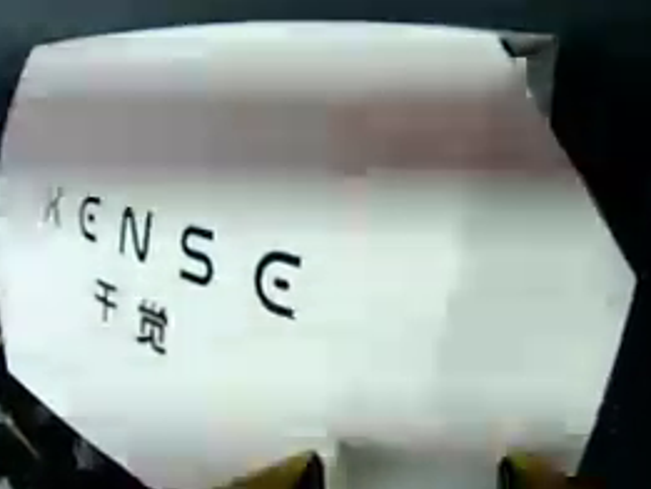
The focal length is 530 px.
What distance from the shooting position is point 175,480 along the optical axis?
15.3 centimetres

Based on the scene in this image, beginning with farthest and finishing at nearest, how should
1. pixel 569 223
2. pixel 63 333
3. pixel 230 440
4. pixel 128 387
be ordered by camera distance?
pixel 63 333 > pixel 128 387 > pixel 230 440 > pixel 569 223

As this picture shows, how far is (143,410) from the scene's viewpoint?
0.511 feet

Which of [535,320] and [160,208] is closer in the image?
[535,320]

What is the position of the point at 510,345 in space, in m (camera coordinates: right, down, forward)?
(0.038, 0.021, 0.102)

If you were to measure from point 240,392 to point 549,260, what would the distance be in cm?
8.5

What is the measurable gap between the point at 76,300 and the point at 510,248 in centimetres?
15.0

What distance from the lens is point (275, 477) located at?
0.299 feet

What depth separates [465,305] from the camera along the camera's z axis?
0.104 meters

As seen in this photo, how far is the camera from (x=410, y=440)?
0.358 ft

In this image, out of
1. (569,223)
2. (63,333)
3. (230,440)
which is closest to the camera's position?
(569,223)

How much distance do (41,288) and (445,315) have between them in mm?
173

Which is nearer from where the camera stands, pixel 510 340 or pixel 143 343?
pixel 510 340

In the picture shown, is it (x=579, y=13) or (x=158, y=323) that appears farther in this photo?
(x=158, y=323)

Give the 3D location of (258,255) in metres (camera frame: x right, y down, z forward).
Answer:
(-0.018, 0.003, 0.139)

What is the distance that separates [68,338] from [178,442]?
66mm

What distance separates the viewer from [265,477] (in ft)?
0.300

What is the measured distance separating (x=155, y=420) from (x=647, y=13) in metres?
0.179

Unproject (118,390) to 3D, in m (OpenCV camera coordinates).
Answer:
(-0.071, 0.048, 0.162)

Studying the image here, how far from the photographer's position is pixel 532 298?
3.96 inches

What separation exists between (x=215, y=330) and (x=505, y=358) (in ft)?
0.248

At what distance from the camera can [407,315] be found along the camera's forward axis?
11.1 cm

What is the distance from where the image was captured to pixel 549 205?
0.098 metres
